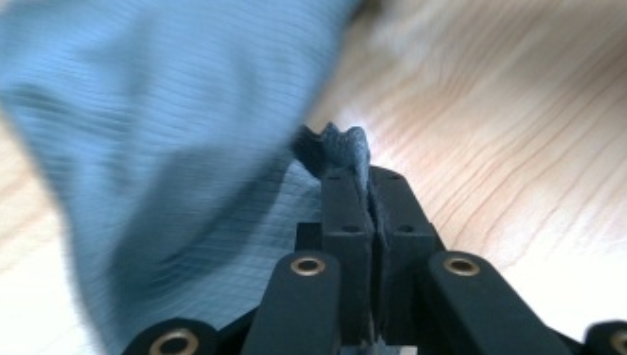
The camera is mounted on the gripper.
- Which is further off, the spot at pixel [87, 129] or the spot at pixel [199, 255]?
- the spot at pixel [87, 129]
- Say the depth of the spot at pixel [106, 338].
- 10.6 centimeters
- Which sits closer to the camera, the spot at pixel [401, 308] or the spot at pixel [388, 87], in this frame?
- the spot at pixel [401, 308]
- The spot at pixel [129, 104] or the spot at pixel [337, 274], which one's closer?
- the spot at pixel [337, 274]
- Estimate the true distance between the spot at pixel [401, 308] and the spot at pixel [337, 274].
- 1.7 centimeters
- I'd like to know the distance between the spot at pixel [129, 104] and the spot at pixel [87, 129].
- 1.5 centimeters
